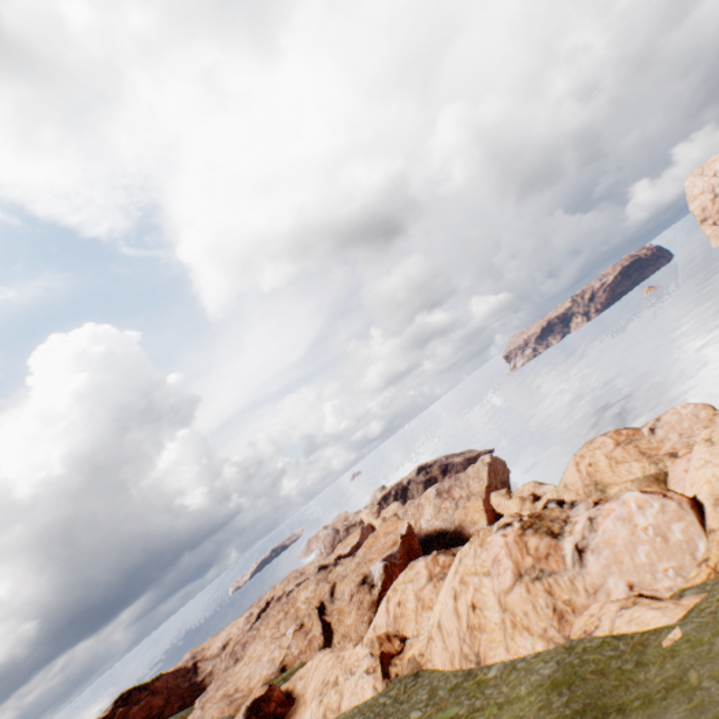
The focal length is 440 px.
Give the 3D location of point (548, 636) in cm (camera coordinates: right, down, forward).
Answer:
(1004, 1459, 2351)

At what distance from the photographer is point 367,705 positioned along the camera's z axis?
93.2 ft

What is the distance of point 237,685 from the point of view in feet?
188

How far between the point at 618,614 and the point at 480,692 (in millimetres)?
7894

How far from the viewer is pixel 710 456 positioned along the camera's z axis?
2339cm

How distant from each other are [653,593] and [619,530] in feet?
10.5

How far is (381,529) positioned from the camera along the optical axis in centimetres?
7640

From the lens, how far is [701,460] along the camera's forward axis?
24.2 m

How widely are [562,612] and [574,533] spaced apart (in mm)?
4255

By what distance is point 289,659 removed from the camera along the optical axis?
55.6m

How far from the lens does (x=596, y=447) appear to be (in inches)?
1947

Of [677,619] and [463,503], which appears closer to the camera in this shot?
[677,619]

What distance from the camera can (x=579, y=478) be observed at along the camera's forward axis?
159 ft

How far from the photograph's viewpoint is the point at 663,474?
124 ft

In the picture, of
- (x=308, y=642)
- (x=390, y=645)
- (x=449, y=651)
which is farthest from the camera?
(x=308, y=642)

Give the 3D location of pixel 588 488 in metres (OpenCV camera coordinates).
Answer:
(24.56, 13.76, 46.81)

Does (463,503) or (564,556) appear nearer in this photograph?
(564,556)

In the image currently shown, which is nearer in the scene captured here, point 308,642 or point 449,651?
point 449,651

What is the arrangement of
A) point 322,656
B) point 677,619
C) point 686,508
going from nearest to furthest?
point 677,619 → point 686,508 → point 322,656

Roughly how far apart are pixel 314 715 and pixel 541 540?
73.6 ft

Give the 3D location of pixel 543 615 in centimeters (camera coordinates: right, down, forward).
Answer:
(1018, 1410, 2450)

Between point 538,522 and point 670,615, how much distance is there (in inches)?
366

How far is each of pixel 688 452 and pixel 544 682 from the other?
28556 millimetres
